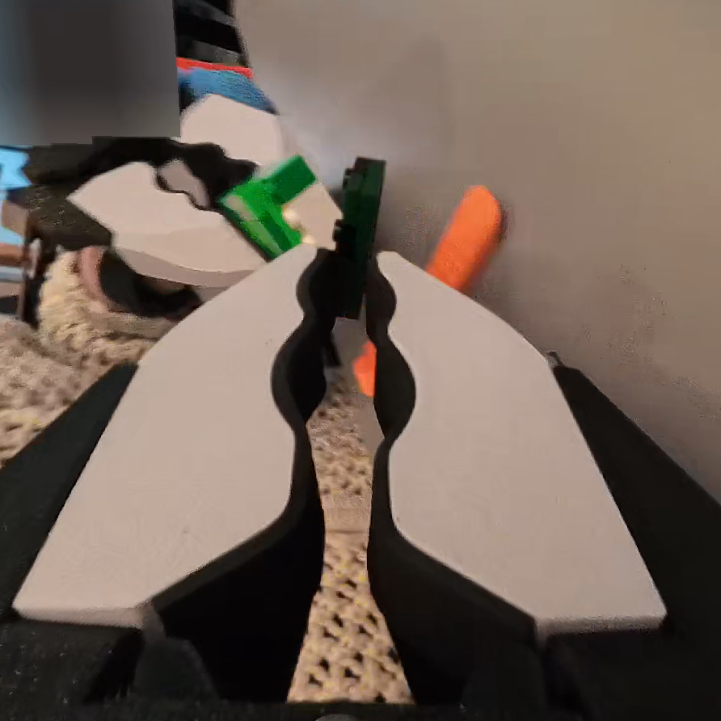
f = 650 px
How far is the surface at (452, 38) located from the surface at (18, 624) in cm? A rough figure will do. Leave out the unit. 19
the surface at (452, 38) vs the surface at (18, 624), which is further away surface at (452, 38)
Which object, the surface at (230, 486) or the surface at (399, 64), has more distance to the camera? surface at (399, 64)
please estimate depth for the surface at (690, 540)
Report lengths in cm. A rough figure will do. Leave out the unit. 7
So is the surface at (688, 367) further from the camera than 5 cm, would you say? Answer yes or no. yes
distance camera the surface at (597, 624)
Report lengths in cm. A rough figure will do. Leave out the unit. 7
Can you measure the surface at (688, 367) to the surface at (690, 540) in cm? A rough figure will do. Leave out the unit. 6
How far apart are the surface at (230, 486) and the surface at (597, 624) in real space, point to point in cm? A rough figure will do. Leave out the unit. 4
